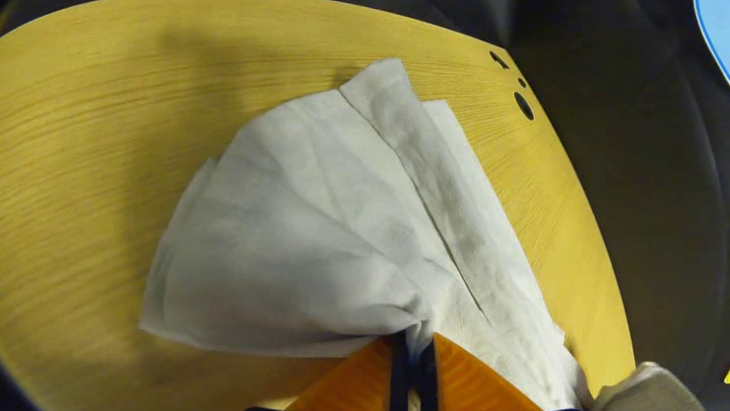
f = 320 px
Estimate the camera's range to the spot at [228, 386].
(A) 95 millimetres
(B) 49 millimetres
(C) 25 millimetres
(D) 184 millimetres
(A)
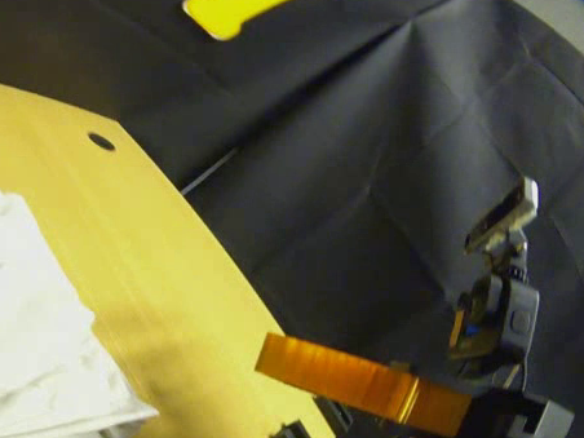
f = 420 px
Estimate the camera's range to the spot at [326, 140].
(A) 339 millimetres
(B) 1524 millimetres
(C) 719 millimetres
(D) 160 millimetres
(C)
